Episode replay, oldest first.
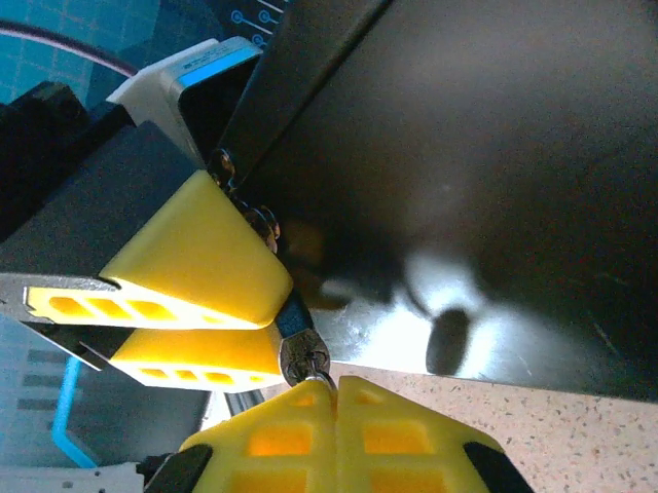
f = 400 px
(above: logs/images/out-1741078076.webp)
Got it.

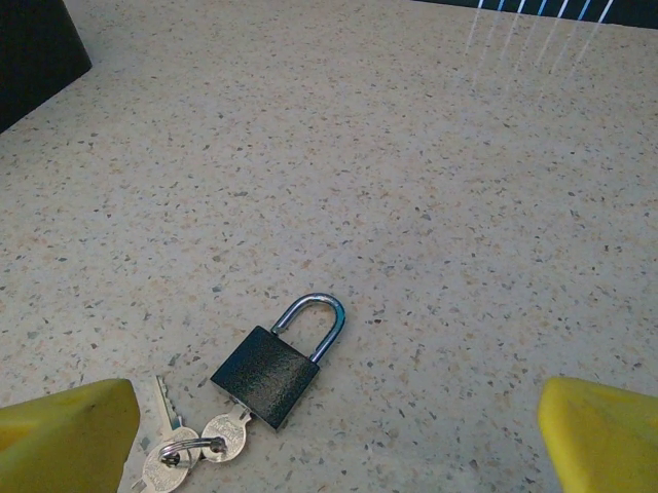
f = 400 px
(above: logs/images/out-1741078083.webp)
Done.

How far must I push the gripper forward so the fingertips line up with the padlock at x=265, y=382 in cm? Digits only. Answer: 4.4
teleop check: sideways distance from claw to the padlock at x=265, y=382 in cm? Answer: 2.6 to the left
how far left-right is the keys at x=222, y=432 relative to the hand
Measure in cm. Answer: 4.1 to the left
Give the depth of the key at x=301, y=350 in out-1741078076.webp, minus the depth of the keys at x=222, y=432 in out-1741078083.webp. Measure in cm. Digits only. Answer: -4.5
